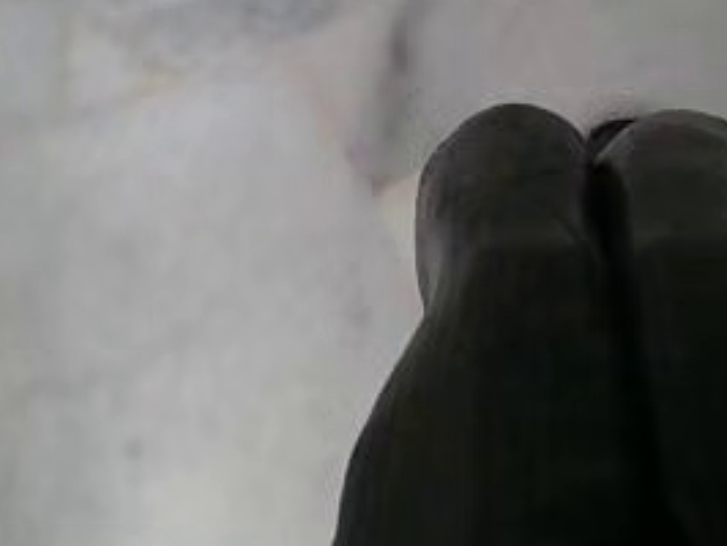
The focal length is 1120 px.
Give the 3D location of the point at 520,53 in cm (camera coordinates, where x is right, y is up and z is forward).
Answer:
(8.7, 12.2, 60.5)

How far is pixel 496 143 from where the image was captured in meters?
0.09

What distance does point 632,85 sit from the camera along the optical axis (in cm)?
59.9

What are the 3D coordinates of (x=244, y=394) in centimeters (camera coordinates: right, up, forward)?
(-6.5, -6.7, 66.3)

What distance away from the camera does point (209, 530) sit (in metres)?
0.68

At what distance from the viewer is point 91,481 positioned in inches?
27.05

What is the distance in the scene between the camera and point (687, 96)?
59.5cm

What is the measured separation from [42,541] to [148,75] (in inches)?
10.97

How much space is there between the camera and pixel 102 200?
659mm

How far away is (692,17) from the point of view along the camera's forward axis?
0.59 metres

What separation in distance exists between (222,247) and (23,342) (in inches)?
5.11

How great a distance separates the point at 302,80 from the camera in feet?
2.06

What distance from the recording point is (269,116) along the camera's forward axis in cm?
63.4

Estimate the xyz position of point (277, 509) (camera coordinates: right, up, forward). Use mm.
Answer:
(-47, -133, 671)
